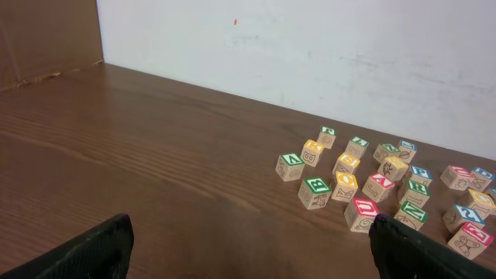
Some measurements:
### Locate any blocks with one point. Format: JSON
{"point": [380, 182]}

